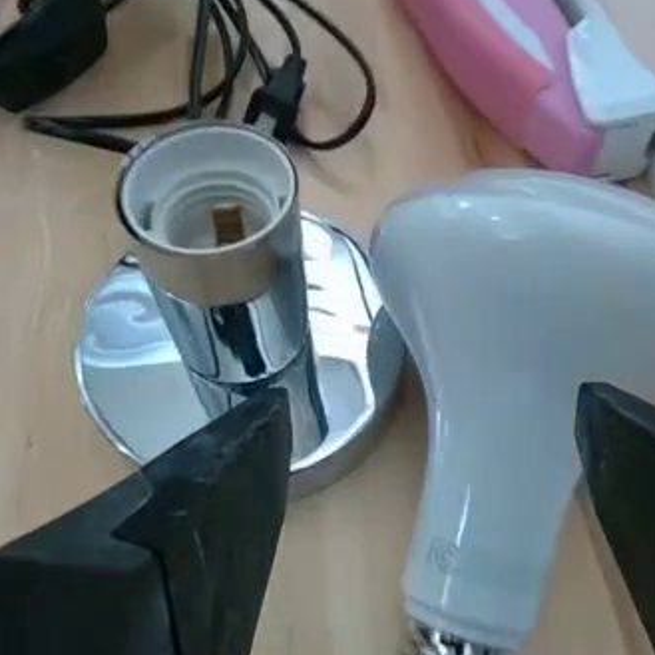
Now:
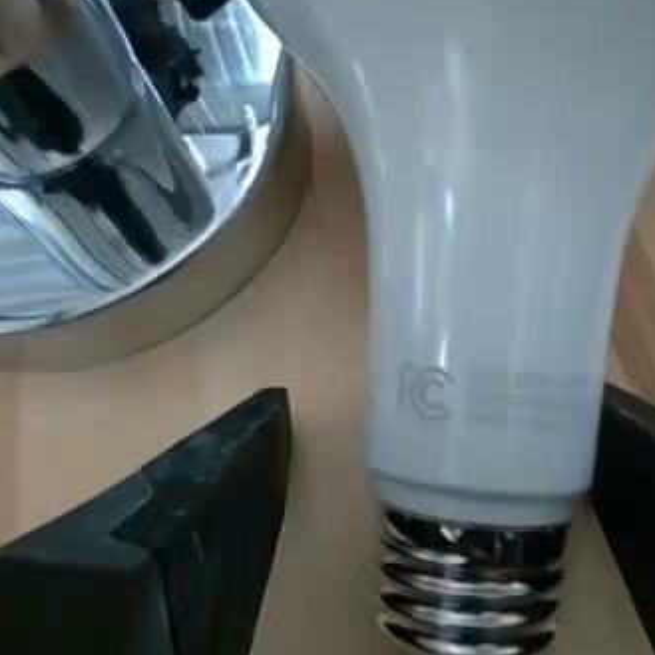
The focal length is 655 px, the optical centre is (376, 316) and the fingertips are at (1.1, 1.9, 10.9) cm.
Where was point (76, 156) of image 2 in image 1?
[256, 378]
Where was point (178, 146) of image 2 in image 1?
[317, 393]
